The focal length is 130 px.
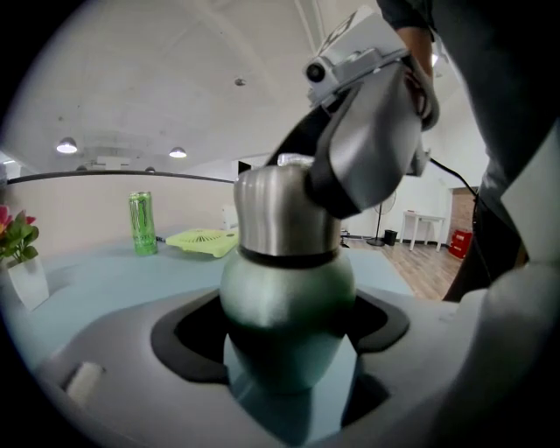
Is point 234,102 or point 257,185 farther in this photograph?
point 234,102

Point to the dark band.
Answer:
(289, 260)

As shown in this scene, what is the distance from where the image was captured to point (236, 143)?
3451 millimetres

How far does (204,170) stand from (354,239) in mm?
5056

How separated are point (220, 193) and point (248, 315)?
867 millimetres

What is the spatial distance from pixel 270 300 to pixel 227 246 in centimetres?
22.7

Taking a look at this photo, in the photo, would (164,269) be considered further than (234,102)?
No

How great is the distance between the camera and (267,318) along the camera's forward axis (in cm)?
6.6

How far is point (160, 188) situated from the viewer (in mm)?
460

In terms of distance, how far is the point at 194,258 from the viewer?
0.793 feet

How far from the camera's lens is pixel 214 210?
78.4 centimetres

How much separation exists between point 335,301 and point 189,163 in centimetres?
588.8

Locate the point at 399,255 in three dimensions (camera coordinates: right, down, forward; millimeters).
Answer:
(1986, 560, 1723)

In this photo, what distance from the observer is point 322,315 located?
2.60 inches

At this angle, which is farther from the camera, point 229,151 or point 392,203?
point 229,151

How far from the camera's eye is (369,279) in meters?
0.18

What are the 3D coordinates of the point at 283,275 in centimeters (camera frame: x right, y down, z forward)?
(0.1, 2.8, 6.7)

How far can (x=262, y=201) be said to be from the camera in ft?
0.22

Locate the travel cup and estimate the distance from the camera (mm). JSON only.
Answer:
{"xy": [285, 292], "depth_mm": 65}
